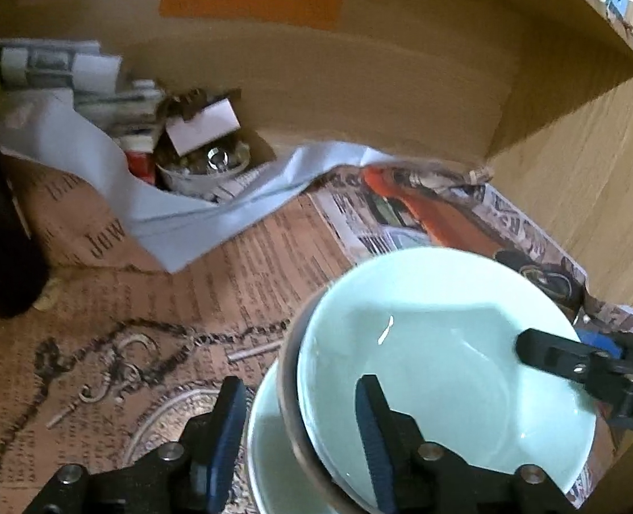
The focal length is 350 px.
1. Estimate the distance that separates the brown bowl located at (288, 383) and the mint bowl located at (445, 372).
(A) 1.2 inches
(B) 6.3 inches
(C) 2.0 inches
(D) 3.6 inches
D
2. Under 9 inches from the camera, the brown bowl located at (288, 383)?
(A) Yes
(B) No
A
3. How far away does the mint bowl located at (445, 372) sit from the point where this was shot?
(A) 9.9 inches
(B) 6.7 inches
B
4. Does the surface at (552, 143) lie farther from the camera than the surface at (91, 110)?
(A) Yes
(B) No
A
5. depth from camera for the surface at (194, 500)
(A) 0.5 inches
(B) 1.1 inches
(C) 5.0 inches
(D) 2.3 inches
D
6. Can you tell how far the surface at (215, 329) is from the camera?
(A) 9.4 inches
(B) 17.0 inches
A
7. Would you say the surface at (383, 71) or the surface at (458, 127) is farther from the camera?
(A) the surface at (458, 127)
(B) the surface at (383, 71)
A
